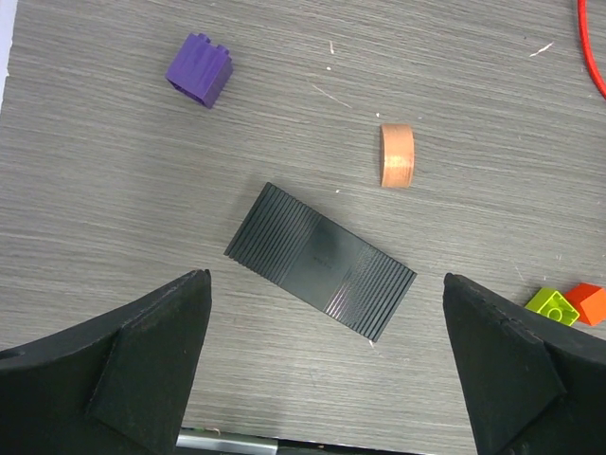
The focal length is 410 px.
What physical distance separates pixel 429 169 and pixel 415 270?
0.088 meters

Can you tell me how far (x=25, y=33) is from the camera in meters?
0.331

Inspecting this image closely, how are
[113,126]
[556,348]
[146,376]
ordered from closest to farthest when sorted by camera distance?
[556,348]
[146,376]
[113,126]

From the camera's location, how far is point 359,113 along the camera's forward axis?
1.120ft

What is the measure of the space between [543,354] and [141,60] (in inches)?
13.75

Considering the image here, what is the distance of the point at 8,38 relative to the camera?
1.085ft

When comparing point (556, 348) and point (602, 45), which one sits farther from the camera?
point (602, 45)

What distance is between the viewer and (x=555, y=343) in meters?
0.076

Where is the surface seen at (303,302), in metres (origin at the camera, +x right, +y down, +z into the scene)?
(0.001, 0.064, 0.346)

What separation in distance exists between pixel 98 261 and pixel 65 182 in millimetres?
67

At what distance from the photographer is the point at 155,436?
0.105m

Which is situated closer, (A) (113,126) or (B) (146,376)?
(B) (146,376)

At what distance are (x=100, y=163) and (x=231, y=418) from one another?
0.235 metres

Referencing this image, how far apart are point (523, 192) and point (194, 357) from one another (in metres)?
0.323

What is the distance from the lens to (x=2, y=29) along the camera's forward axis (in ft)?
1.085

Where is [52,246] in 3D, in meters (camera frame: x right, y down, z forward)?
(-0.198, 0.016, 0.338)

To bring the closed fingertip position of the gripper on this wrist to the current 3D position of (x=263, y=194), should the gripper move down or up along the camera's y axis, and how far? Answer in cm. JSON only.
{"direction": "up", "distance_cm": 4.3}

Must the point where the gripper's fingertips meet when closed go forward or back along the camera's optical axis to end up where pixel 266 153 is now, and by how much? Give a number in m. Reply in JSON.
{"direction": "forward", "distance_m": 0.191}

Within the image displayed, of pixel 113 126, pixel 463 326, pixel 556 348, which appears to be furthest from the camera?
pixel 113 126

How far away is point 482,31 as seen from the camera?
34.2cm

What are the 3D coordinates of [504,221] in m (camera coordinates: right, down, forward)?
(0.178, -0.005, 0.349)

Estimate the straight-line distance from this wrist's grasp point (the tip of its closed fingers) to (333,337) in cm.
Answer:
21.4

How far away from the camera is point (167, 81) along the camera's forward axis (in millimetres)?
335

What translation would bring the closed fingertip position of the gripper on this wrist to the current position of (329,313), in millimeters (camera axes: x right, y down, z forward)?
(13, 49, 172)

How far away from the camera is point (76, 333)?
0.091m

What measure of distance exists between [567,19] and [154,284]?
42.3 centimetres
